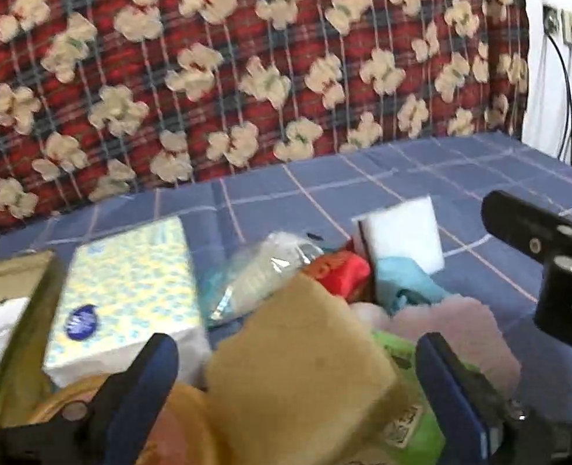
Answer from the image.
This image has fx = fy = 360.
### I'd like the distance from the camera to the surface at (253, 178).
~0.474 m

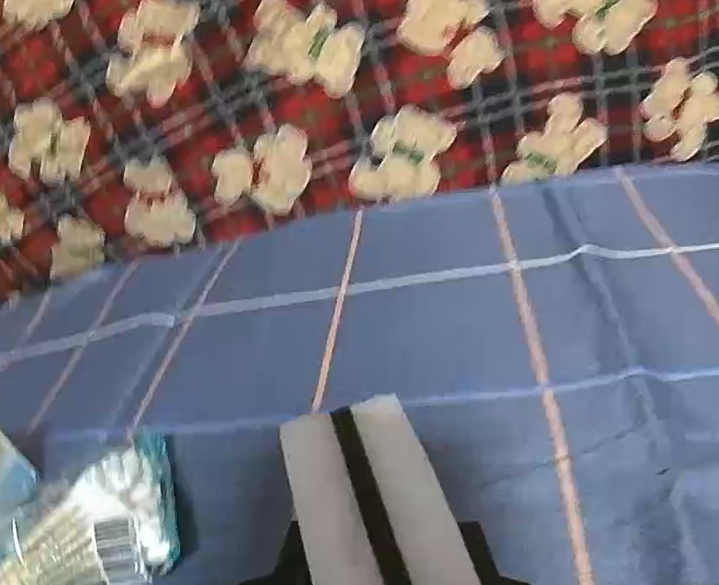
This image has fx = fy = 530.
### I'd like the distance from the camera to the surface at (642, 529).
~0.127 m

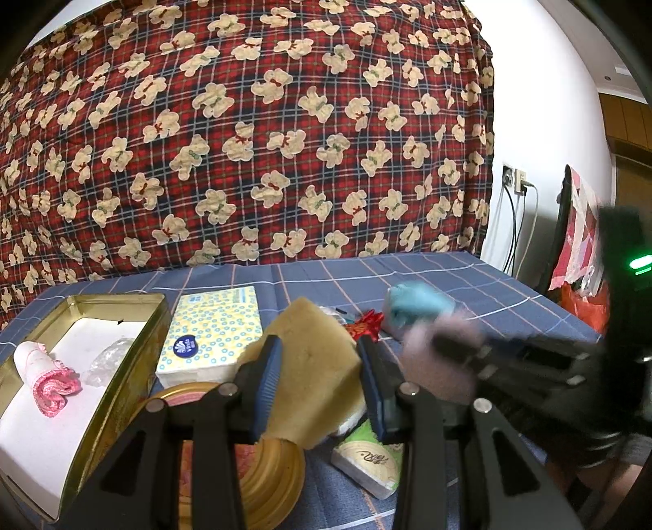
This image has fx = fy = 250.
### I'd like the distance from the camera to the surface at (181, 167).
~0.369 m

